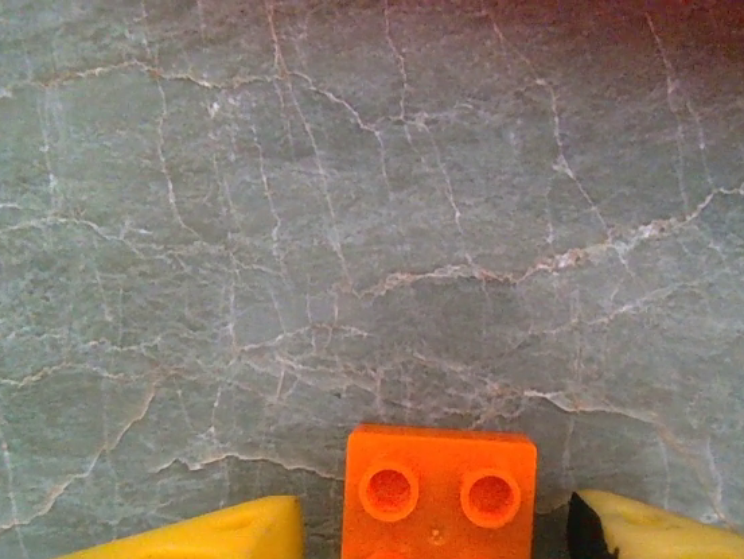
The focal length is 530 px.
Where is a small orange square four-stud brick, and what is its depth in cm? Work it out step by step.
Pixel: (436, 525)
Endpoints: (341, 521), (532, 536)
Apparent size = √((532 - 341)² + (536 - 521)²) = 192 px
True size ≈ 3.1 cm
Depth = focal length × true size / apparent size = 530 × 3.1 / 192 = 8.6 cm
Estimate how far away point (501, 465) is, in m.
0.085
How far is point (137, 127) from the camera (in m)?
0.099
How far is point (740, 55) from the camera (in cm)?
9.6
